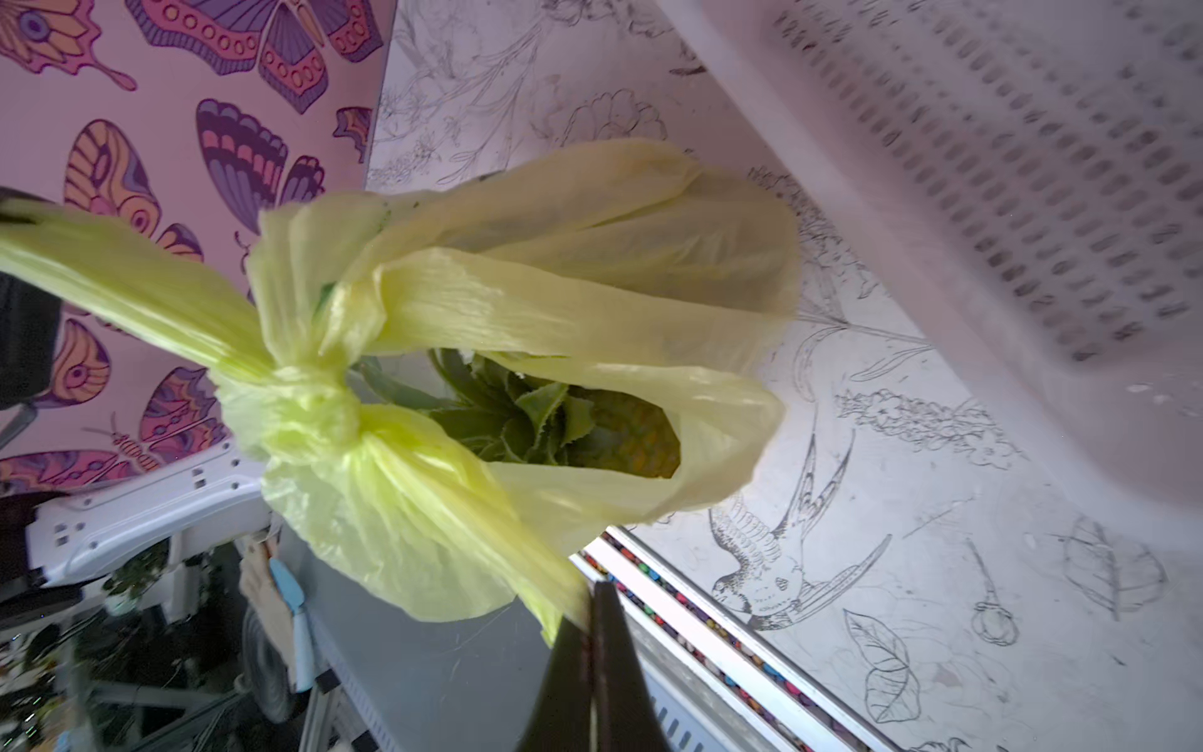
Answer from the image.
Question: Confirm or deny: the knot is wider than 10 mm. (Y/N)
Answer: Y

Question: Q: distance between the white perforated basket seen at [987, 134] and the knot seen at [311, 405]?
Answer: 332 mm

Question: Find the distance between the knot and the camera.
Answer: 101 mm

